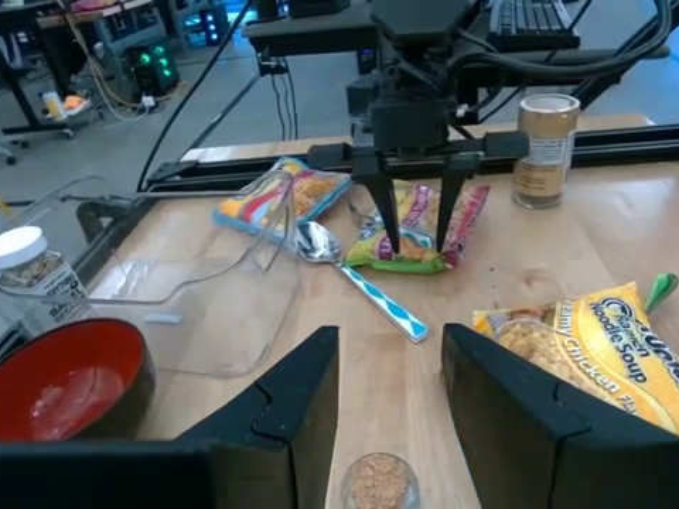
Should the camera swing left or right to bring the white-capped jar near [34, 273] toward the centre of the view?
left
Which side of the image centre has room free of the red bowl near [68, 389], right or left?
right
If the robot pushed the spoon near [317, 242] sideways toward the white-capped jar near [34, 273], would it push to the right or left, as seen by the camera?
left
